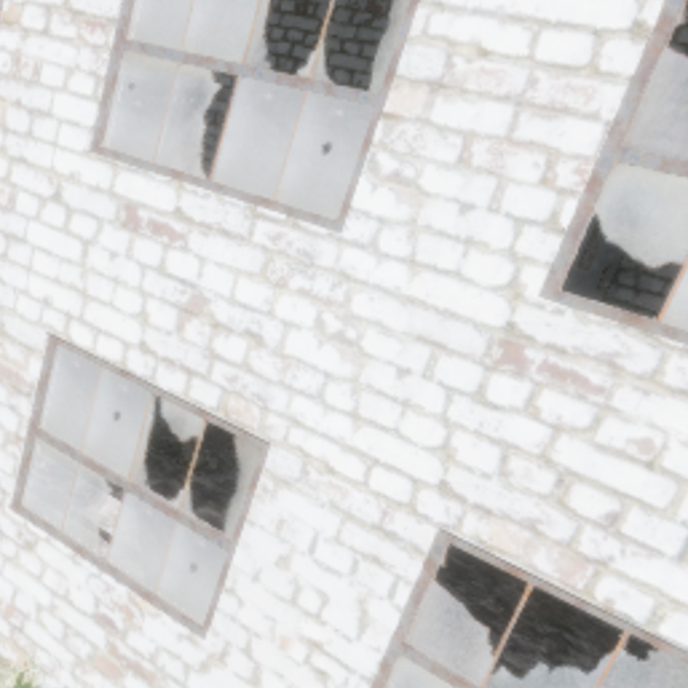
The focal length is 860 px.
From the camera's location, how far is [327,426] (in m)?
7.30

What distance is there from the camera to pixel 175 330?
7.96 metres

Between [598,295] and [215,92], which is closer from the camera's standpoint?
[598,295]

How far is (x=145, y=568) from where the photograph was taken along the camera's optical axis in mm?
11639

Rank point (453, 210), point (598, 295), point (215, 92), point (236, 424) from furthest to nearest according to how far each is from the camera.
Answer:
1. point (215, 92)
2. point (598, 295)
3. point (236, 424)
4. point (453, 210)

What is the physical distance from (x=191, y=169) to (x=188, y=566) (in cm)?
988

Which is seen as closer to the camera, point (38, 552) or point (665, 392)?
point (665, 392)

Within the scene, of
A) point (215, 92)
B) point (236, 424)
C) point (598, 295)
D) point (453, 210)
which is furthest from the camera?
point (215, 92)

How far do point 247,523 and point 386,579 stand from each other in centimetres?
137

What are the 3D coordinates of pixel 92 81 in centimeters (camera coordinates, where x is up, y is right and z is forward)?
(250, -246, 832)

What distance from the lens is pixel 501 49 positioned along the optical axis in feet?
22.0

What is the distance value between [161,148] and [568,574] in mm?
15291

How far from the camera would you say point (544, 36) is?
6.58 metres

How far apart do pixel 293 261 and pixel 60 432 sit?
31.9 ft

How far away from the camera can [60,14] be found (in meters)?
8.48

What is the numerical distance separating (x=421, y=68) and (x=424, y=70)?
0.10 ft

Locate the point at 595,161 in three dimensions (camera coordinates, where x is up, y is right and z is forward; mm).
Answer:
(1154, 1572, 6468)

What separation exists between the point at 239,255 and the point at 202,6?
13.0 meters

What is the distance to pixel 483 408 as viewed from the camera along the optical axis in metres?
6.76

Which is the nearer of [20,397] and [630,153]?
[630,153]

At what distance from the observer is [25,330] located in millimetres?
8820

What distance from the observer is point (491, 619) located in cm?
1412

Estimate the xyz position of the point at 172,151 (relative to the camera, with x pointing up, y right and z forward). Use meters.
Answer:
(4.19, -3.89, 19.24)
